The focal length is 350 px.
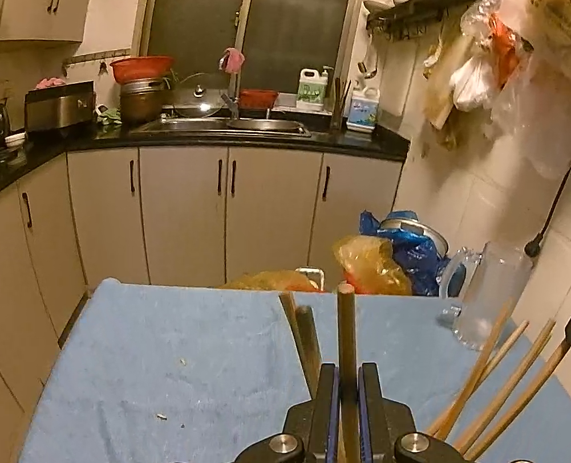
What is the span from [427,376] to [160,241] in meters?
1.310

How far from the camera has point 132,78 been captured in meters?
1.447

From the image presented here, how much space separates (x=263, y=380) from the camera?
1.240ft

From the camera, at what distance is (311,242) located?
1.517 metres

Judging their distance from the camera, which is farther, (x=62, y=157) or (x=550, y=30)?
(x=62, y=157)

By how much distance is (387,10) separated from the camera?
1.268m

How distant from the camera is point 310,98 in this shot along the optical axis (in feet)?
5.836

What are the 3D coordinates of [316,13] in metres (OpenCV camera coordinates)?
(0.111, -1.204, 1.654)

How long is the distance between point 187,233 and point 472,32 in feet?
4.142

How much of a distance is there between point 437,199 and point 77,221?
147.3 centimetres

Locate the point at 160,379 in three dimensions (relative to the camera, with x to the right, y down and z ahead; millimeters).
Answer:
(-150, 162, 361)

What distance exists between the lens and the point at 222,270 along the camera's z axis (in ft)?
5.085

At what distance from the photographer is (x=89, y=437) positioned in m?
0.275

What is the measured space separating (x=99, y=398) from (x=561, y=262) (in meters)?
0.795

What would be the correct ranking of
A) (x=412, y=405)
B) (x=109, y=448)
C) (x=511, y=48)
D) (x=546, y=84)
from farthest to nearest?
1. (x=511, y=48)
2. (x=546, y=84)
3. (x=412, y=405)
4. (x=109, y=448)

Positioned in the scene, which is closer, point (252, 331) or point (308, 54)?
point (252, 331)

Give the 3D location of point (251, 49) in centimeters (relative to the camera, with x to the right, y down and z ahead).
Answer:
(-22.1, -99.1, 172.3)

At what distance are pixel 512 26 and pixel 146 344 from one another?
0.765 metres

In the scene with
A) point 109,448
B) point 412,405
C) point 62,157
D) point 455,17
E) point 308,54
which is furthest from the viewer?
point 308,54

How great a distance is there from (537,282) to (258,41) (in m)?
1.734

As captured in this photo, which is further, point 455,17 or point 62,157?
point 62,157

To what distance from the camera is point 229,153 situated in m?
1.330

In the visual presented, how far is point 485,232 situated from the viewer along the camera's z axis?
0.810m
